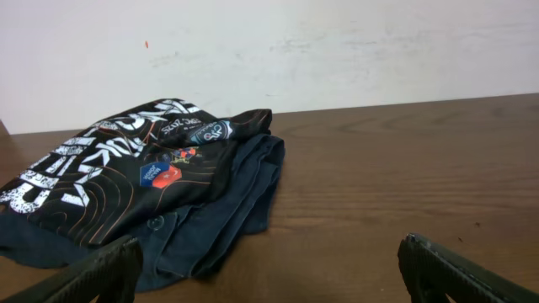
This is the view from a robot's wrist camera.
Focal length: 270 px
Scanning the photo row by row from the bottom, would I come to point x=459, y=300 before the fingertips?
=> yes
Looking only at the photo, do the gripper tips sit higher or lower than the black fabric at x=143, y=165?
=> lower
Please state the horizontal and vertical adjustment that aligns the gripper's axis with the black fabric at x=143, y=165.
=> 127 millimetres to the left, then 59 millimetres down
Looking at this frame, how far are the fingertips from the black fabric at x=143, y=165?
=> 218 millimetres
